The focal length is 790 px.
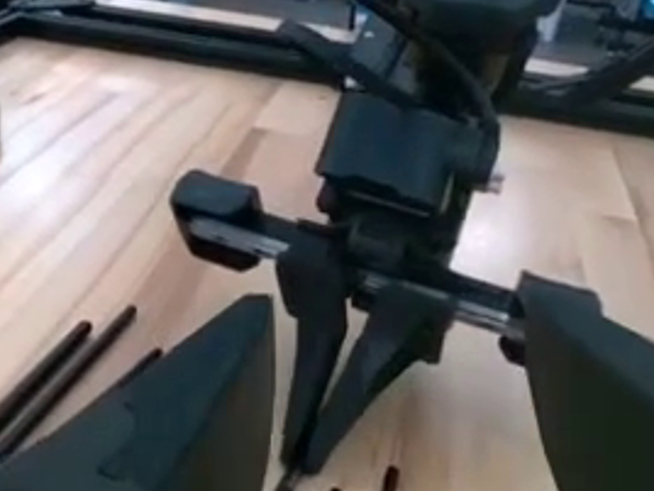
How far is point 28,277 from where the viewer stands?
0.40 meters

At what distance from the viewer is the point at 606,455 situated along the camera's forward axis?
8.3 centimetres

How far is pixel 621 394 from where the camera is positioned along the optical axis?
0.08 m

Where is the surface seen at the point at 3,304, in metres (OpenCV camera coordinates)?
(-0.153, 0.027, 0.377)

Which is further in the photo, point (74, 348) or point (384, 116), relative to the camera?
point (74, 348)

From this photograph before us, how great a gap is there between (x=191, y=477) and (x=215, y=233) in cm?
27.8

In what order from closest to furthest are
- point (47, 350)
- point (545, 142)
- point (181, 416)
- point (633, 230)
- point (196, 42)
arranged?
point (181, 416) < point (47, 350) < point (633, 230) < point (545, 142) < point (196, 42)

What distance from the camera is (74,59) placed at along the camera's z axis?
0.67 metres

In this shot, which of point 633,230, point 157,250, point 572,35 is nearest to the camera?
point 157,250

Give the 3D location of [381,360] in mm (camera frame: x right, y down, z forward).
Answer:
(21, 44, 309)

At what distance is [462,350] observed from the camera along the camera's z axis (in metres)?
0.39

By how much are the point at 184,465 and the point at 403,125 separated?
0.24 m

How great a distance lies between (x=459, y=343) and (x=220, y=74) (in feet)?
1.25

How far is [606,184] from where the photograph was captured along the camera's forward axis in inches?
22.44

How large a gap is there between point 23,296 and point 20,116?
8.70 inches

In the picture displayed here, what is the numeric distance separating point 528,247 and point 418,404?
0.17 meters

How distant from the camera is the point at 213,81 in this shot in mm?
658

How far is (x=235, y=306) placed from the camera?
10.1cm

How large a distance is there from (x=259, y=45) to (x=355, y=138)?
1.452 ft

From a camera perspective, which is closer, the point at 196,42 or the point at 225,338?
the point at 225,338

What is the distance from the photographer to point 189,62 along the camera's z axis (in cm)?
69.4

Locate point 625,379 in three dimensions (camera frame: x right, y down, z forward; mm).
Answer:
(29, 13, 78)
